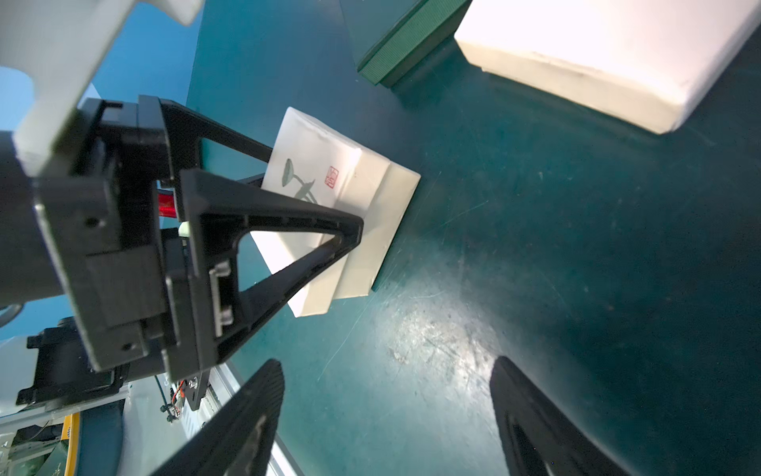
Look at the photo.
1. how far in front of the tool tip is the white box seen at <635, 58>, along the approach
Answer in a sentence.
The white box seen at <635, 58> is 3.4 centimeters ahead.
2. The white box seen at <635, 58>, left or right of the fingertips, and how much? Answer in a sentence.
It's 7.8 centimeters right.
